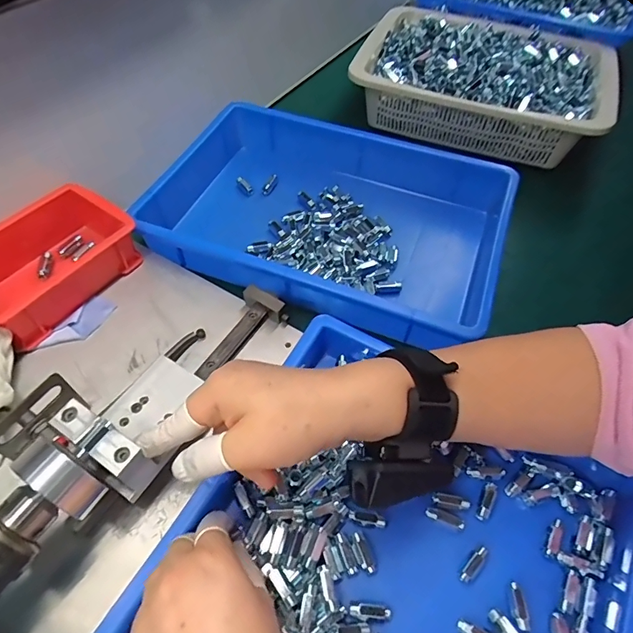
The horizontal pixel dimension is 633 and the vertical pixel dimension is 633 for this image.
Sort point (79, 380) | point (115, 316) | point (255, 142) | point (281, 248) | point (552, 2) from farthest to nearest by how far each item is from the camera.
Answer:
point (552, 2) > point (255, 142) > point (281, 248) > point (115, 316) > point (79, 380)

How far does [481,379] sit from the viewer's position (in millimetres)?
316

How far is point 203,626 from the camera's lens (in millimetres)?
220

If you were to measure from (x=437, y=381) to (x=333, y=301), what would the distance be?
16.7 centimetres

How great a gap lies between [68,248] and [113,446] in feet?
0.861

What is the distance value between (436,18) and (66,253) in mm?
614

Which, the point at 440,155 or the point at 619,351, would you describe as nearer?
the point at 619,351

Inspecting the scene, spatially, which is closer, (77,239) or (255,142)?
(77,239)

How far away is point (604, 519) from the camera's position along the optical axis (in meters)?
0.330

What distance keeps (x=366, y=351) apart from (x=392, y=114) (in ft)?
1.229

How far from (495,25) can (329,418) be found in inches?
27.07

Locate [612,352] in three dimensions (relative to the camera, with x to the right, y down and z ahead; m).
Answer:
(0.195, 0.024, 0.295)

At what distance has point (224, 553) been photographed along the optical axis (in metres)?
0.251

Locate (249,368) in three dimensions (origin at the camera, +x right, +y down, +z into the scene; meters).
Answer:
(-0.039, 0.030, 0.259)

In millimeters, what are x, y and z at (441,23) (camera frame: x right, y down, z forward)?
(186, -436, 648)

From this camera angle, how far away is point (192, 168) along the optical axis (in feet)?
1.707

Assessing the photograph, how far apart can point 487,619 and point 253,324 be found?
28.1cm

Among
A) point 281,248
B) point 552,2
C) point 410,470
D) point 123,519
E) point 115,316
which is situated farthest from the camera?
point 552,2

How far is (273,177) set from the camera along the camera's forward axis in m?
0.556

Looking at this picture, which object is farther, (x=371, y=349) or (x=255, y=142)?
(x=255, y=142)

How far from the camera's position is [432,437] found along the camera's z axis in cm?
28.1

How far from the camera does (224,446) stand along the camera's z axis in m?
0.241

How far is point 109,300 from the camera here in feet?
1.400
